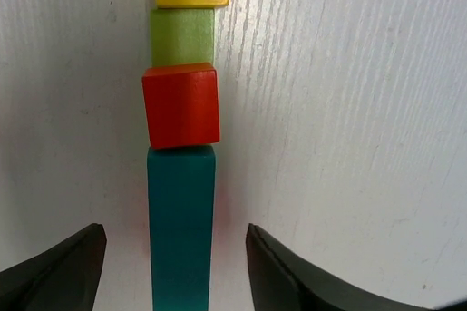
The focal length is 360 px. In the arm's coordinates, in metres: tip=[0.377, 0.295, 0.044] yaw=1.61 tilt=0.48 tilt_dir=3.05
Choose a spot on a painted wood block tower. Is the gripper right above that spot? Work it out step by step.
Painted wood block tower: pixel (181, 105)
Spot straight below the gripper: (174, 231)
Gap right in the picture ≈ 0.003 m
Gap up in the picture ≈ 0.054 m
Picture right, in the arm's axes = (cos(yaw), sin(yaw)) = (cos(1.61), sin(1.61)) = (-0.039, 0.999)
Picture up, in the arm's axes = (-sin(yaw), cos(yaw)) = (-0.999, -0.039)
Move = gap right × picture right + gap up × picture up = 0.003 × (-0.039, 0.999) + 0.054 × (-0.999, -0.039) = (-0.054, 0.001) m
Target = tip + move = (0.377, 0.295) + (-0.054, 0.001) = (0.323, 0.296) m
Length of the move = √((-0.054)² + 0.001²) = 0.054 m
Lined up (within 0.02 m)? 0.054 ≥ 0.02, so no
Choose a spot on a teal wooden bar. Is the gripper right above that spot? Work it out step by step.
Teal wooden bar: pixel (181, 273)
Spot straight below the gripper: (174, 231)
Gap right in the picture ≈ 0.003 m
Gap up in the picture ≈ -0.016 m
Picture right, in the arm's axes = (cos(yaw), sin(yaw)) = (cos(1.61), sin(1.61)) = (-0.039, 0.999)
Picture up, in the arm's axes = (-sin(yaw), cos(yaw)) = (-0.999, -0.039)
Move = gap right × picture right + gap up × picture up = 0.003 × (-0.039, 0.999) + (-0.016) × (-0.999, -0.039) = (0.016, 0.004) m
Target = tip + move = (0.377, 0.295) + (0.016, 0.004) = (0.393, 0.299) m
Length of the move = √(0.016² + 0.004²) = 0.016 m
Lined up (within 0.02 m)? 0.016 < 0.02, so yes
